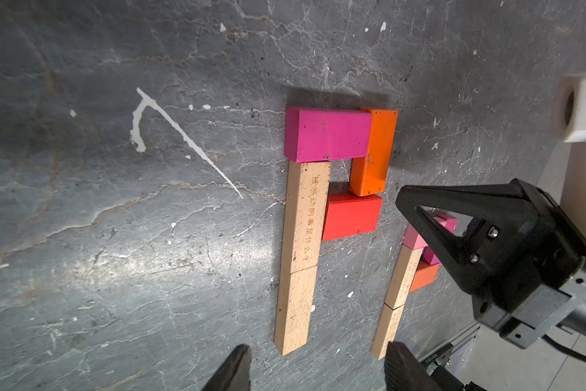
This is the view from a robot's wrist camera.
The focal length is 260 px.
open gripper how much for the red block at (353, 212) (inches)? 1.2 inches
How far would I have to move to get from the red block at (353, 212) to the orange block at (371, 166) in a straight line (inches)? 1.4 inches
